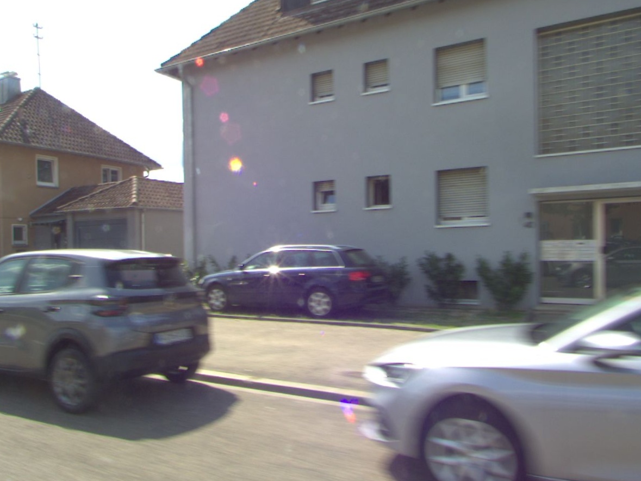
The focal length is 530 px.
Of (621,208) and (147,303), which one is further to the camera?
(621,208)

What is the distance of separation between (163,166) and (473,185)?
19.8 m

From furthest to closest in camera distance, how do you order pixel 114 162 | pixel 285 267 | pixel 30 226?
pixel 114 162, pixel 30 226, pixel 285 267

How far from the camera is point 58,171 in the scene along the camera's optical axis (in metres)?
23.2

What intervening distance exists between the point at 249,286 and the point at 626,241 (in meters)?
7.82

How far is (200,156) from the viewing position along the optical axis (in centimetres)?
1595

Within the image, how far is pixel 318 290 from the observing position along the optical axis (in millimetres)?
10660

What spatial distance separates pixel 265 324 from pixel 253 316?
0.83 m

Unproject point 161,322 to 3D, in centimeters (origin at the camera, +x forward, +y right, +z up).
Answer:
(533, -164, -81)

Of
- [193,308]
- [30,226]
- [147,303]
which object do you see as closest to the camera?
[147,303]

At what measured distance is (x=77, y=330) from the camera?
5021 millimetres

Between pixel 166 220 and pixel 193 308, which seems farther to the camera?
pixel 166 220

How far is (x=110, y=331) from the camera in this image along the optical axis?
4.92m

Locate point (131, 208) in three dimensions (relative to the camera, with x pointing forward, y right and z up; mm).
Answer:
(18580, -6726, 1082)

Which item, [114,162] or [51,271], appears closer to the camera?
[51,271]

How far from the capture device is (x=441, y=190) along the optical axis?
42.3 feet

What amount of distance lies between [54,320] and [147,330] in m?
0.92

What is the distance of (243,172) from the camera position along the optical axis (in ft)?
49.9

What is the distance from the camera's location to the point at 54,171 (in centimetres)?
2314

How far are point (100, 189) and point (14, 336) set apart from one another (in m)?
18.1

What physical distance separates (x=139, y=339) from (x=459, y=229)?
8896 millimetres

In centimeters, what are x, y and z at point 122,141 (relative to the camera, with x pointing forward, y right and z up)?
(2720, -1035, 494)

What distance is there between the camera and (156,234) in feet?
63.8
